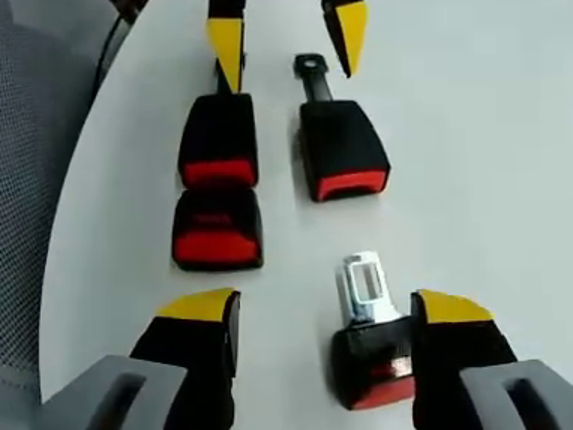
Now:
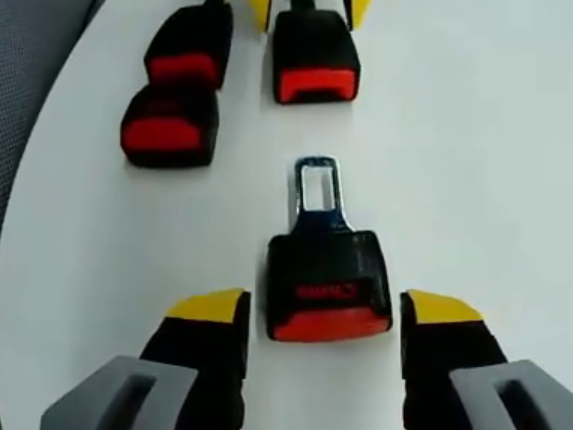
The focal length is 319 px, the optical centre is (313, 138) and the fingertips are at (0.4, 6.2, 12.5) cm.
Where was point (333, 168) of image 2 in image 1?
[375, 261]
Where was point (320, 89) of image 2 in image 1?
[354, 187]
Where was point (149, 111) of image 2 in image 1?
[199, 223]
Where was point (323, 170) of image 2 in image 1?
[367, 264]
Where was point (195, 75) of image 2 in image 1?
[234, 180]
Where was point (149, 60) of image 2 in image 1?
[183, 165]
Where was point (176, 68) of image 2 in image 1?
[213, 173]
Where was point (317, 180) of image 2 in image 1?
[363, 274]
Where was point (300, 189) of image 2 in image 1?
[350, 285]
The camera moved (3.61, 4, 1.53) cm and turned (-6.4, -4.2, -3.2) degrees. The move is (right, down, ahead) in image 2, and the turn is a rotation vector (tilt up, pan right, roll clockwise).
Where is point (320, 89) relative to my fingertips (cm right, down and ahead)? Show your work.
In image 1: (354, 187)
Lens distortion: small
With the camera's turn undone = (354, 187) rotated by (6.4, 4.2, 3.2) degrees = (376, 154)
Parallax in y = 154 - 89 = 65 px
Pixels from centre = 154 - 138 = 16 px
Depth = (focal length * move down - pixels from centre * move ahead) / parallax = (319 * 4 - 16 * 1.53) / 65 = (1276 - 24.48) / 65 = 1251.52 / 65 = 19.3 cm
Right of the camera = (x - centre x) * depth / focal length = (320 - 313) * 19.3 / 319 = 0.4 cm
Down from the camera = (y - centre y) * depth / focal length = (89 - 138) * 19.3 / 319 = -3.0 cm
From the fingertips = (right, down, depth) - fingertips = (0.4, -3.0, 19.3) - (0.4, 6.2, 12.5) = (0.0, -9.2, 6.8) cm
Would closing now pinch that exact spot? no
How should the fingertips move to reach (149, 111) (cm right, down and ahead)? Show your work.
In image 1: (199, 223)
Lens distortion: too large to triangulate
Depth by eye ~ 15.5 cm
Right of the camera ~ -8.8 cm
Down from the camera ~ -1.5 cm
From the fingertips = (right, down, depth) - fingertips = (-8.8, -1.5, 15.5) - (0.4, 6.2, 12.5) = (-9.2, -7.7, 3.0) cm
Would closing now pinch that exact spot? no
